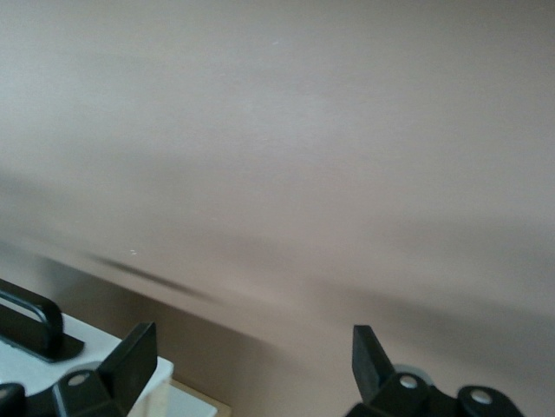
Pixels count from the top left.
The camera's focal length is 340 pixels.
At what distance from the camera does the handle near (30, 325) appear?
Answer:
Its depth is about 25.8 centimetres.
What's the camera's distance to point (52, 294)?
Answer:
Depth: 47.2 centimetres.
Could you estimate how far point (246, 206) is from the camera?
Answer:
It's 35.1 centimetres away.
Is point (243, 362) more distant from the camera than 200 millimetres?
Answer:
Yes
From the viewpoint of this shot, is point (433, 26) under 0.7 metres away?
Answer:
Yes
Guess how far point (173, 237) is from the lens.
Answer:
Looks like 38.8 centimetres.
